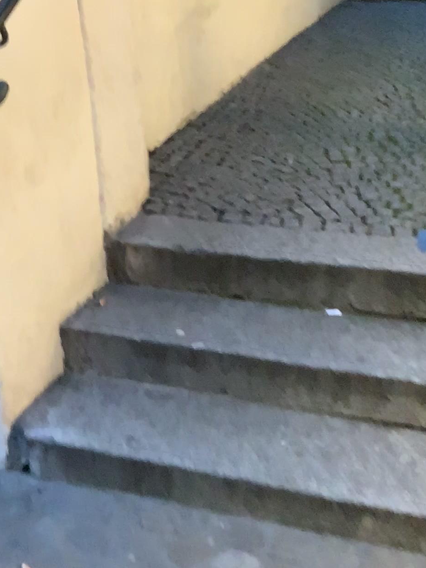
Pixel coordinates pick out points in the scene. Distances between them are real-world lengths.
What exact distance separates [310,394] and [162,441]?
397 millimetres

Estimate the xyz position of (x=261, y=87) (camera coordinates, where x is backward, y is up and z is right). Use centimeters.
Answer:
(-391, 103, 26)

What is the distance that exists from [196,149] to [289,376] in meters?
1.32

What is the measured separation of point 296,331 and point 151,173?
103 centimetres

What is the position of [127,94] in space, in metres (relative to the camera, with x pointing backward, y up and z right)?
(-2.28, 0.58, -0.26)

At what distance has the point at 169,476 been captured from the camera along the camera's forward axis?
1.76 meters

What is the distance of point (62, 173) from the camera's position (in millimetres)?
2010

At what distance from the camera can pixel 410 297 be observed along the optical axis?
2.03 metres

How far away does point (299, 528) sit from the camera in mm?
1656

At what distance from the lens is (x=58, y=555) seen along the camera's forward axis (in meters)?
1.60

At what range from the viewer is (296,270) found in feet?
6.82

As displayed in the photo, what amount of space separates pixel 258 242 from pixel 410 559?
0.98m

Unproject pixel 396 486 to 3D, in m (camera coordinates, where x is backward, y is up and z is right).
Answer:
(-1.65, -0.46, 0.41)

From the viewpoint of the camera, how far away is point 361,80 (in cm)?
412

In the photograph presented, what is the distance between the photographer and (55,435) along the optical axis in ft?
5.97

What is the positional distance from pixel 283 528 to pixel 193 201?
47.4 inches

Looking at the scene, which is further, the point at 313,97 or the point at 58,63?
the point at 313,97

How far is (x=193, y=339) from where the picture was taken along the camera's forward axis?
77.0 inches

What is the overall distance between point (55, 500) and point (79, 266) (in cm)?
68
